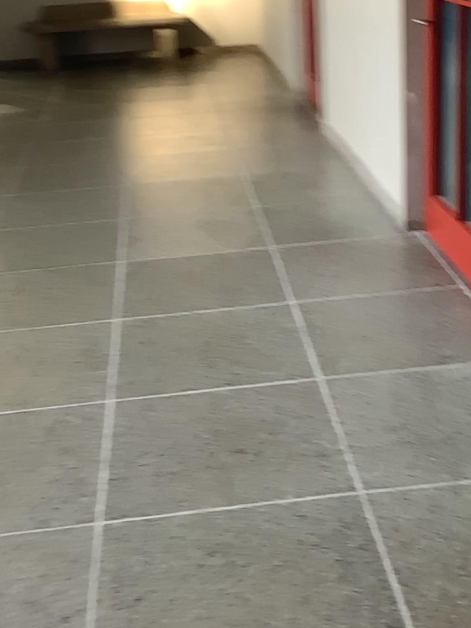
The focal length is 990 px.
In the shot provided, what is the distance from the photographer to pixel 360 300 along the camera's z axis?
386 cm

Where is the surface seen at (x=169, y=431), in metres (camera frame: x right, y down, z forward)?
(-0.20, 0.35, 3.04)

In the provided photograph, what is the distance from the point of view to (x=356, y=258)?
4.29 meters

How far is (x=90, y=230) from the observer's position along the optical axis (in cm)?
490

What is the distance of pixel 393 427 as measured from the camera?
296 centimetres

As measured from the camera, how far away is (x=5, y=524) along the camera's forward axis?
2.65 metres

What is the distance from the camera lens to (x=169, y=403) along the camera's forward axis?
10.5 ft

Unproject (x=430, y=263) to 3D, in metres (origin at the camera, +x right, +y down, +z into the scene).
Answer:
(0.83, -0.21, 4.19)

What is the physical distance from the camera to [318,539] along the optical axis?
2.50 m

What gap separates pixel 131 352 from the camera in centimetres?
357

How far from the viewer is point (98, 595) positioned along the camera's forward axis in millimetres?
2364

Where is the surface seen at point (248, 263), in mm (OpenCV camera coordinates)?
(57, -222, 4330)
